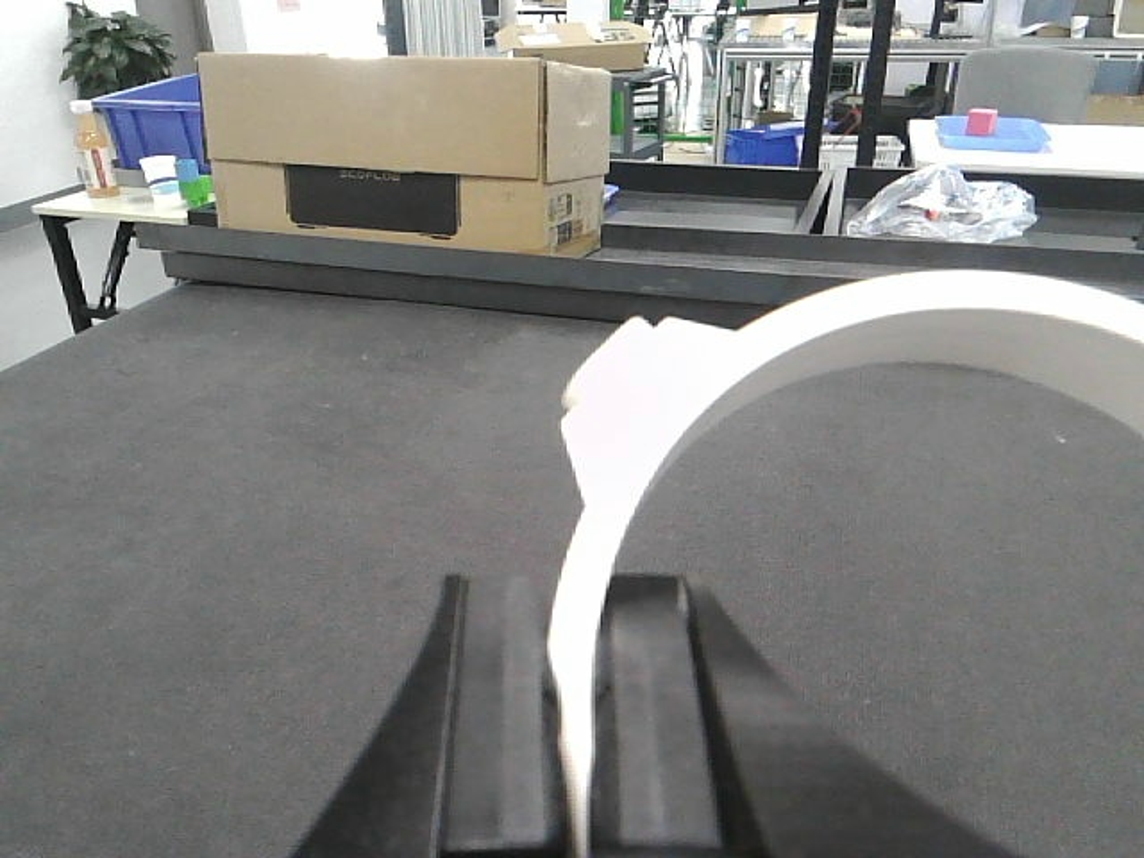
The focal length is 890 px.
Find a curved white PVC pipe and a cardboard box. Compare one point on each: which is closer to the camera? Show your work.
Curved white PVC pipe: at (656, 385), depth ~ 12.7 cm
Cardboard box: at (412, 151), depth ~ 107.3 cm
Compare the depths: 12.7 < 107.3
Closer: curved white PVC pipe
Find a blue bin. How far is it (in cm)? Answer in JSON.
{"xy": [152, 117], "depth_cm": 185.2}
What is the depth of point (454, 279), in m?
1.102
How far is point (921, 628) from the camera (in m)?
0.568
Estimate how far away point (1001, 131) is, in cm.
217.6
